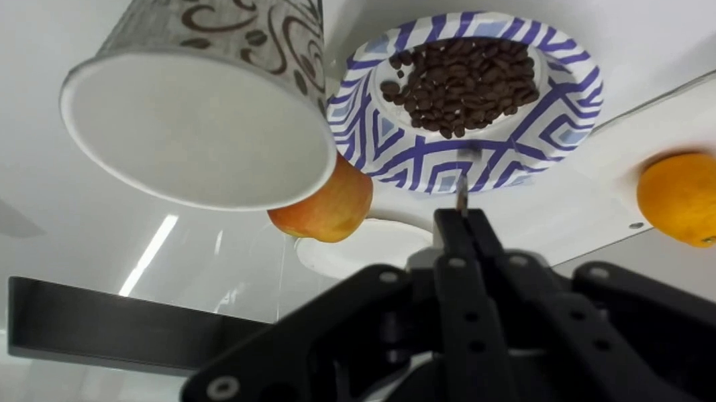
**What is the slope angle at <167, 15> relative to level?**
Approx. 82 deg

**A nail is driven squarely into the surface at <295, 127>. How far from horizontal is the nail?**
Approx. 62 deg

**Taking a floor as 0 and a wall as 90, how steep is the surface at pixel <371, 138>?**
Approx. 67 deg

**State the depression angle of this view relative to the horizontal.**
Approx. 29 deg

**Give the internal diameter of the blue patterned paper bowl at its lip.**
Approx. 13.1 cm

